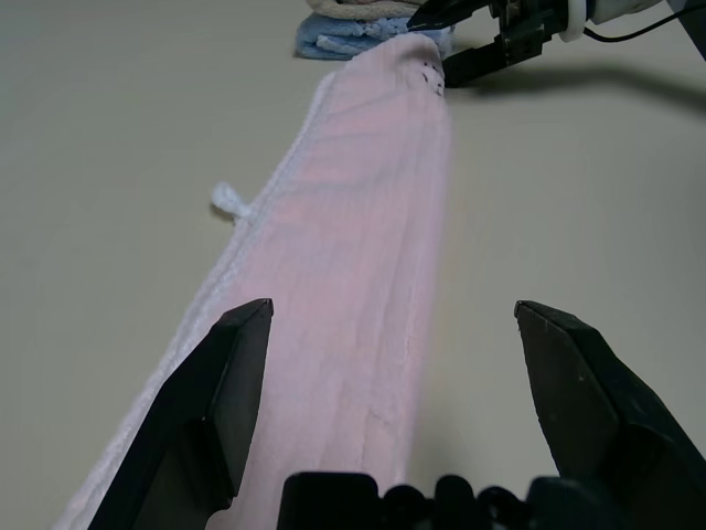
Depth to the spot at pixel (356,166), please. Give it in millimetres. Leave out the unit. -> 307
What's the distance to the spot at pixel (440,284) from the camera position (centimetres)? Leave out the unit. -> 24.3
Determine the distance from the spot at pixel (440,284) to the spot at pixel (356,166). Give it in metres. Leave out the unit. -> 0.113
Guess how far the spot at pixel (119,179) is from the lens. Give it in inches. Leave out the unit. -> 12.6
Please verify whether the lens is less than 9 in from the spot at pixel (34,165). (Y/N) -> N
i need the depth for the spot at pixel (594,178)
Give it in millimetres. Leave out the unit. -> 311
